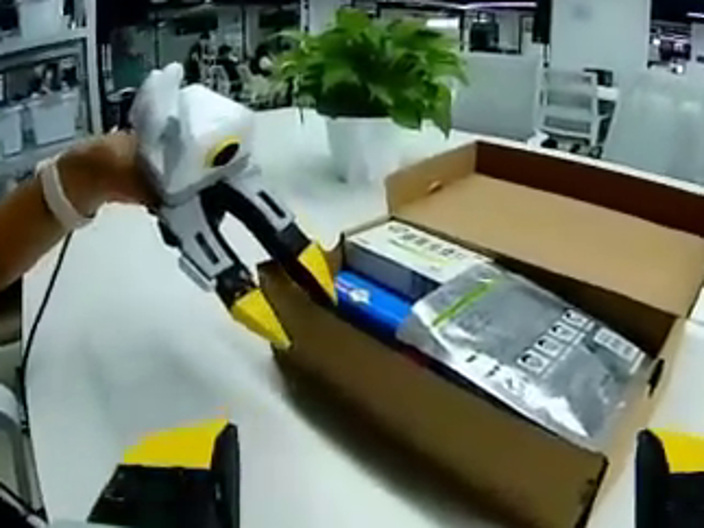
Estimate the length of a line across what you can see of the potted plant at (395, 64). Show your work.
True span: about 25.6 cm
Edge pixels: (321, 112), (440, 36)
Span in the image = sqrt((440 - 321)^2 + (112 - 36)^2) = 141 px
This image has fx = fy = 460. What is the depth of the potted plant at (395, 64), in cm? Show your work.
Distance from the camera = focal length * true span / span in the image = 460 * 25.6 / 141 = 83.5 cm
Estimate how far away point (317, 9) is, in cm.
523.1
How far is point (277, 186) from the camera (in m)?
0.869
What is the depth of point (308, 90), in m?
0.815
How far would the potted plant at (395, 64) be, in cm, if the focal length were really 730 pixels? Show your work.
Distance from the camera = focal length * true span / span in the image = 730 * 25.6 / 141 = 132.5 cm
